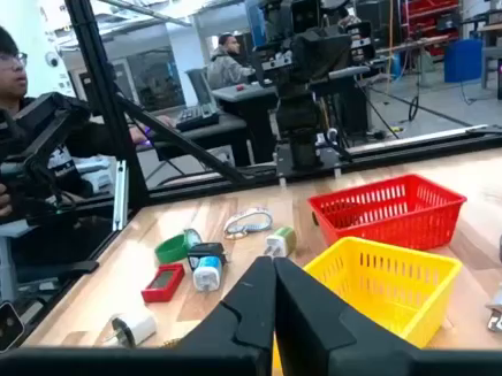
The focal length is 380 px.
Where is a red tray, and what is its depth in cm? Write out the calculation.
Location: (400, 224)
Endpoints: (311, 206), (458, 214)
Size in the image = sqrt((458 - 311)**2 + (214 - 206)**2) = 147 px
Real size ~ 17.0 cm
Depth = focal length * real size / size in the image = 380 * 17.0 / 147 = 43.9 cm
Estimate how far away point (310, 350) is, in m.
0.069
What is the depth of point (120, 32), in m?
3.420
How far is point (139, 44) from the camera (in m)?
3.496
